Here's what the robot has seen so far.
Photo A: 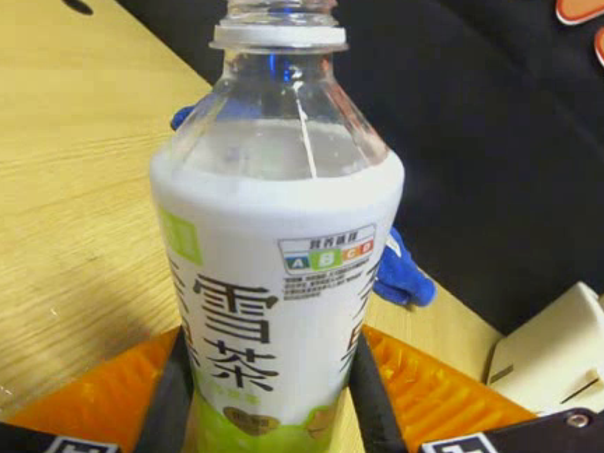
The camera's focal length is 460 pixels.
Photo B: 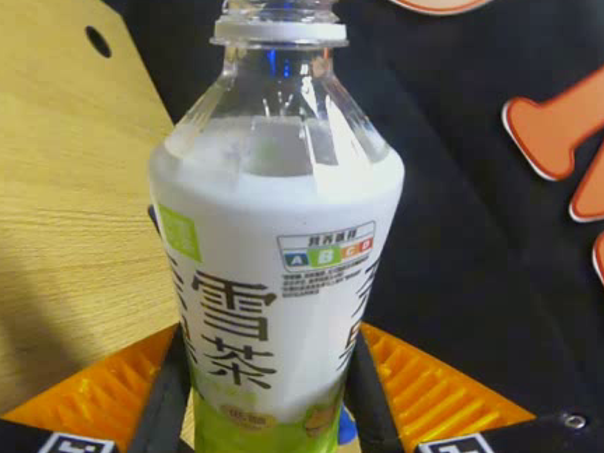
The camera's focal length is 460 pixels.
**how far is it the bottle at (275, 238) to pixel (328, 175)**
1.6 centimetres

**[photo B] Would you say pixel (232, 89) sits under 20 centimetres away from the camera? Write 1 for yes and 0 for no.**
1

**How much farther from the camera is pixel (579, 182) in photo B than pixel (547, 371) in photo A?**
7.6 centimetres

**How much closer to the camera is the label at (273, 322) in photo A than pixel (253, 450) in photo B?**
3.5 centimetres

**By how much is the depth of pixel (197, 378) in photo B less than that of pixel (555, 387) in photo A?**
22.8 centimetres

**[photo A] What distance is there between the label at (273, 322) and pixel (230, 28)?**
7.2 centimetres

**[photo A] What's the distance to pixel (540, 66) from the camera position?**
43.2 centimetres

